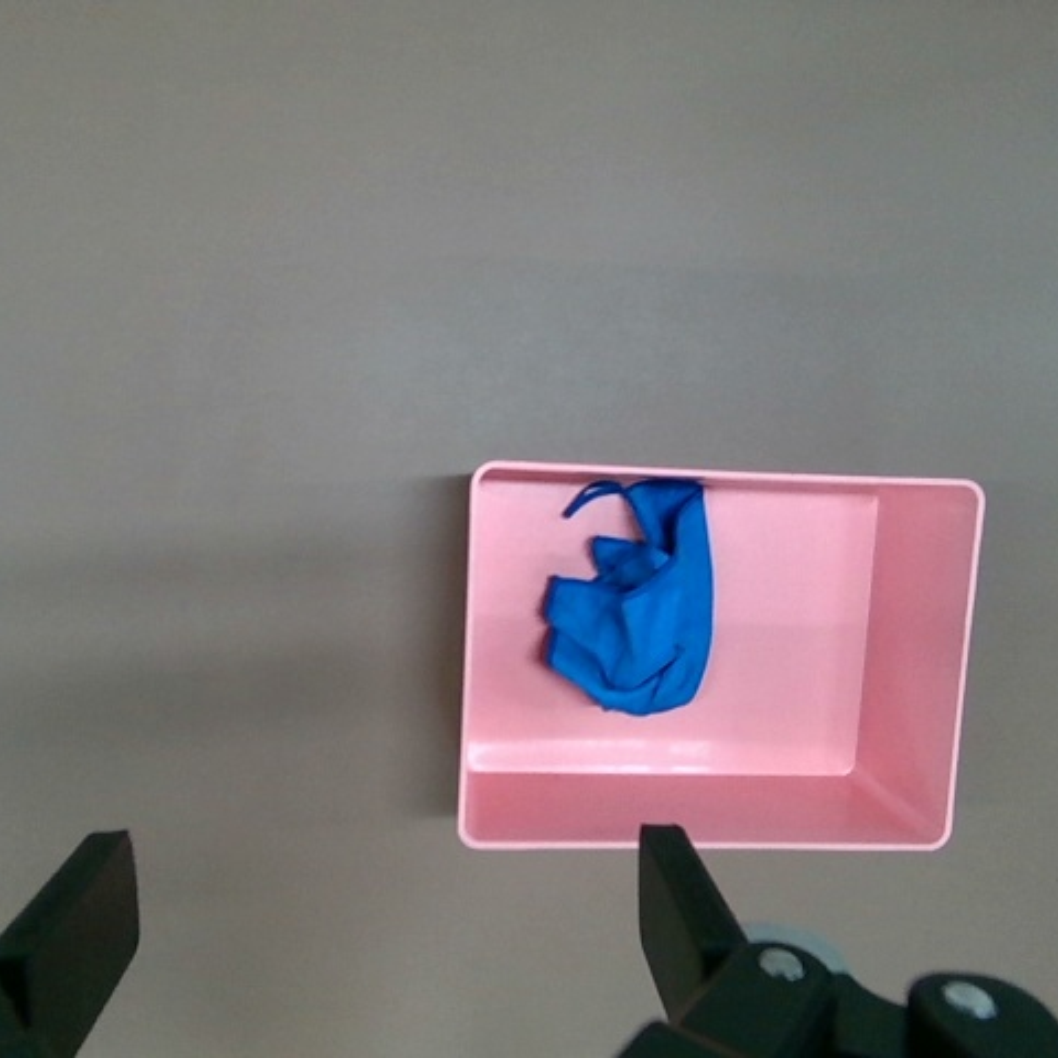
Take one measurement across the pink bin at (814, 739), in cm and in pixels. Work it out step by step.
Physical size ≈ 33.0 cm
Edge pixels: (465, 653), (965, 672)
Size in the image = sqrt((965 - 465)^2 + (672 - 653)^2) = 500 px
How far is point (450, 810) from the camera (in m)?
0.63
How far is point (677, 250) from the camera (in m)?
0.60
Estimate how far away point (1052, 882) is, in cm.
66.6
